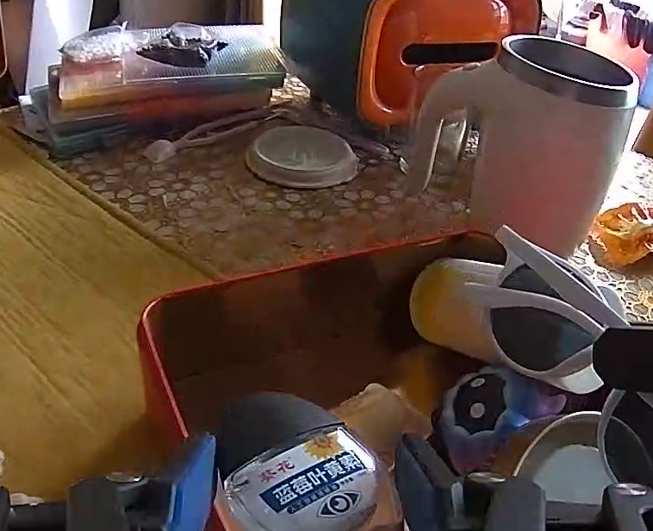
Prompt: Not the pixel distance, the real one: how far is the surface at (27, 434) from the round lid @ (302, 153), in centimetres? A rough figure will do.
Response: 30 centimetres

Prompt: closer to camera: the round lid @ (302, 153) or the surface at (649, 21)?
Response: the round lid @ (302, 153)

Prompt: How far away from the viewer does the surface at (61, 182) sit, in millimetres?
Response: 437 millimetres

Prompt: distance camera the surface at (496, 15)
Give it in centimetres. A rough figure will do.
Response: 50 centimetres

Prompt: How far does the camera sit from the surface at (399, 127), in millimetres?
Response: 506 millimetres

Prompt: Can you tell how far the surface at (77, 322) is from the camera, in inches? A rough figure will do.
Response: 13 inches

